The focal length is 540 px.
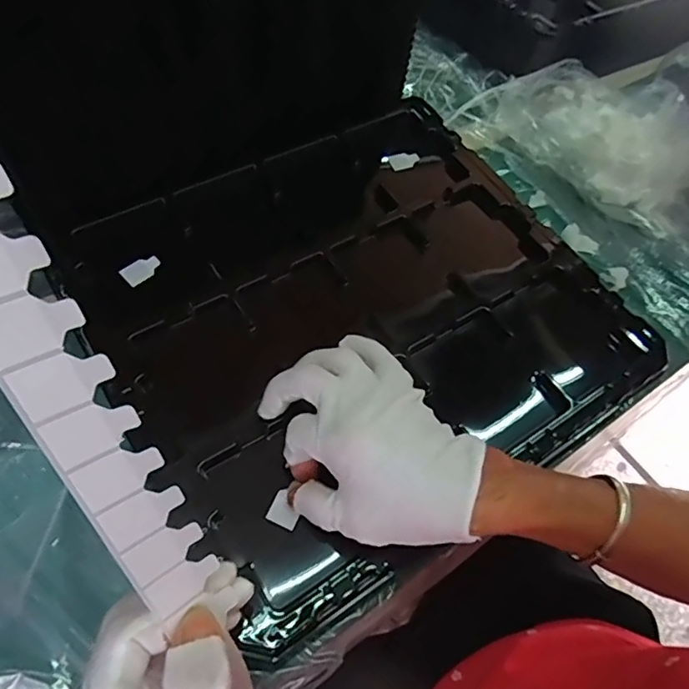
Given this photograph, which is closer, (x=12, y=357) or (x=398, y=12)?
(x=12, y=357)

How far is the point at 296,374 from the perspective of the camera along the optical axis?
329 millimetres

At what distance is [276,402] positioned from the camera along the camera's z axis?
1.111ft

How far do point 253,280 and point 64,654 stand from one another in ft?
0.874

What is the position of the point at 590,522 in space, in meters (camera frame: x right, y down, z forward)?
(0.134, 0.097, 0.295)

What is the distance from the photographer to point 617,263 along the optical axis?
52.8 cm

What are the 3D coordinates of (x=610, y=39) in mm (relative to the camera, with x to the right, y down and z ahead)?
(311, -357, 631)

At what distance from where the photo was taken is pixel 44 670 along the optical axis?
31.6 centimetres

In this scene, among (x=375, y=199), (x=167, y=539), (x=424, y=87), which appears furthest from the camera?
(x=424, y=87)

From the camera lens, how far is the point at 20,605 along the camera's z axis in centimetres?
32.8

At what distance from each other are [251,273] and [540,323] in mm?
226

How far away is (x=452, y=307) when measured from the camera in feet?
1.366

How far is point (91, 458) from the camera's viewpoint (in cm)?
18.1

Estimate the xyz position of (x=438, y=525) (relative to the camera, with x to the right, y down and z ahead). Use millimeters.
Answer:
(49, 95, 284)

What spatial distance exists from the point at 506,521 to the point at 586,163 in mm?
389

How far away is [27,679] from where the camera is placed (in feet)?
1.025

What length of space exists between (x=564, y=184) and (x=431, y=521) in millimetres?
424

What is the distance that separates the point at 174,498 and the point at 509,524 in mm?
175

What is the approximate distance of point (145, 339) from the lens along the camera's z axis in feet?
1.220

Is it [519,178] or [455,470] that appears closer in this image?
[455,470]

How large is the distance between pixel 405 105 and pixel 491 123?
0.433 ft

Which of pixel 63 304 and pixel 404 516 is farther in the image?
pixel 404 516

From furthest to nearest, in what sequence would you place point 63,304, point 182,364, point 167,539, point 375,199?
point 375,199, point 182,364, point 167,539, point 63,304
